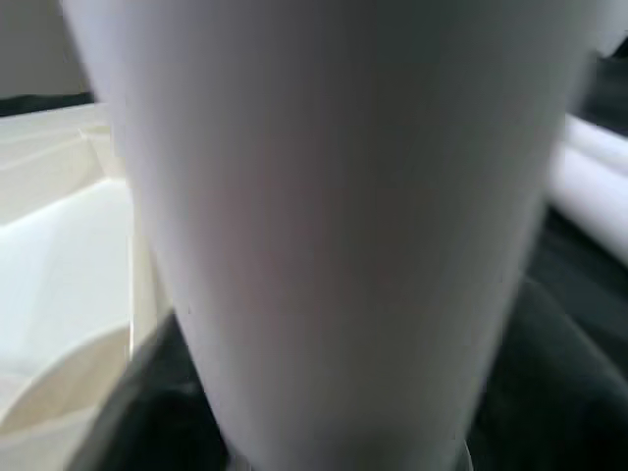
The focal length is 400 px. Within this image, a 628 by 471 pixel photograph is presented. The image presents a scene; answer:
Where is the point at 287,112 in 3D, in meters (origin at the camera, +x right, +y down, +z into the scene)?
(-0.003, -0.013, 0.043)

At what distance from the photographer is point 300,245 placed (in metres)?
0.05

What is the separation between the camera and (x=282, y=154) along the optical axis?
0.148 feet

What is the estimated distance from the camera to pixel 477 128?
0.04 meters

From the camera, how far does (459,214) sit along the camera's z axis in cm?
4.9

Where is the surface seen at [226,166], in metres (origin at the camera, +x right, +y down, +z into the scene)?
(-0.010, -0.007, 0.047)

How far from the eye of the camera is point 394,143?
0.143ft

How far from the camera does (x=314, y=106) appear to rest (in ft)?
0.14

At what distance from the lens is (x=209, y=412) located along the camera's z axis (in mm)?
62

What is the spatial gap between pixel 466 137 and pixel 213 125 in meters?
0.03

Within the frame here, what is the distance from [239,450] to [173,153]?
47 mm

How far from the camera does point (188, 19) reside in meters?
0.04

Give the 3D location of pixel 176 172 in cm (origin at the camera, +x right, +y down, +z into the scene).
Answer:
(-1.8, -0.7, 5.0)

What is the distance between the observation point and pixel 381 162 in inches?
1.75

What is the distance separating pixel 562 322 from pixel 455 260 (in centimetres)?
2.9

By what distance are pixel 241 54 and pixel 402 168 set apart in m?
0.02

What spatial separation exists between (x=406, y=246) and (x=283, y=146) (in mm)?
19
